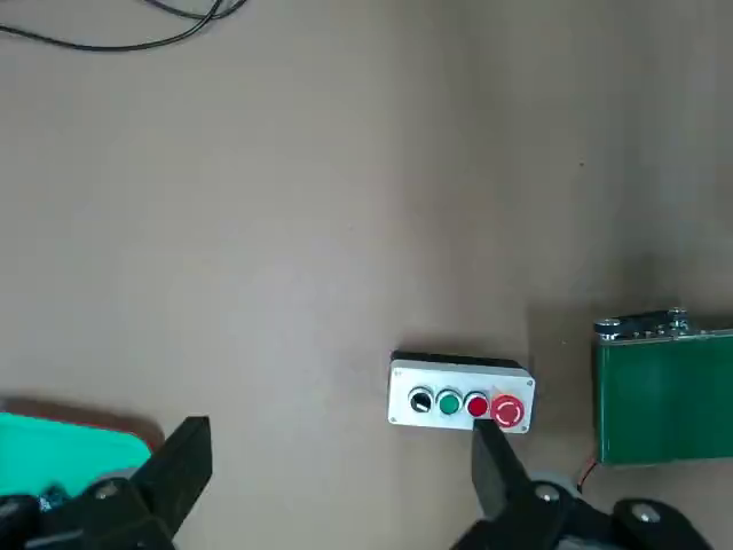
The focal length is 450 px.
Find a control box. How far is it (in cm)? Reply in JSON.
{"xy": [458, 379], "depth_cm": 52.6}
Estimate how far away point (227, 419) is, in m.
0.61
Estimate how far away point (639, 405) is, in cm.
52.9
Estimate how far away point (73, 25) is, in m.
0.54
